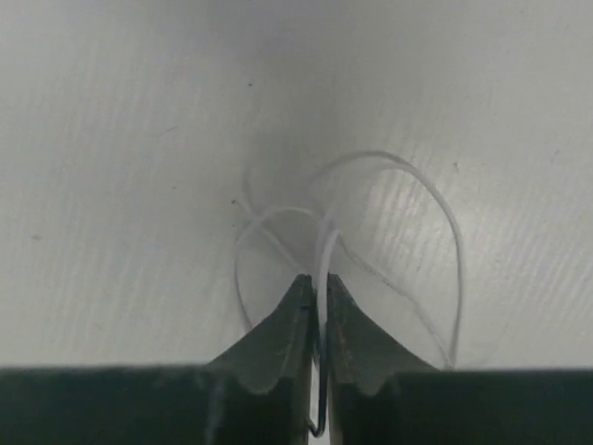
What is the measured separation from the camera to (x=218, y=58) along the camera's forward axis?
0.142 metres

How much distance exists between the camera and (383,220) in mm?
152

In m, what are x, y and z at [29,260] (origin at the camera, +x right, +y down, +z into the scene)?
(-0.091, 0.013, 0.158)

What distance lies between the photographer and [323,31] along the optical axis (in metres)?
0.140

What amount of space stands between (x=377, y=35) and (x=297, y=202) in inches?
2.29

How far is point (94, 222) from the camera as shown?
0.155 meters

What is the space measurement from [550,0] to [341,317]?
11.8cm

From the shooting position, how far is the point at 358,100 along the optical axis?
144 millimetres

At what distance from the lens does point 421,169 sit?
0.486ft

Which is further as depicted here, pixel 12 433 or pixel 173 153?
pixel 173 153

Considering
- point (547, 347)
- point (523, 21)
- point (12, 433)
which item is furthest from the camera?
point (547, 347)

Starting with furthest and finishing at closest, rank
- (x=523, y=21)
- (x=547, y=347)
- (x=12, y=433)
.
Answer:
(x=547, y=347) > (x=523, y=21) > (x=12, y=433)

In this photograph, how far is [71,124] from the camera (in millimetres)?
148

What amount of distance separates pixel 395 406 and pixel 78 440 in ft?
0.072

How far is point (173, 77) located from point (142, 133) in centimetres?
2.0

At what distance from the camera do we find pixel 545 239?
0.152m

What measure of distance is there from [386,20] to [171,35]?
6.6 centimetres

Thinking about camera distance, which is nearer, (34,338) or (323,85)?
(323,85)

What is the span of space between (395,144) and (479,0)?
5.0cm

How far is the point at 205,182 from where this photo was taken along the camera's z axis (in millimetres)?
151

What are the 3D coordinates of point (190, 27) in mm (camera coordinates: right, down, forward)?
(-32, -60, 140)

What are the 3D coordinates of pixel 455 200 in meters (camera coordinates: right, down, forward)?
(0.054, -0.007, 0.150)

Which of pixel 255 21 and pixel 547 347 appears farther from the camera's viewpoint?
pixel 547 347
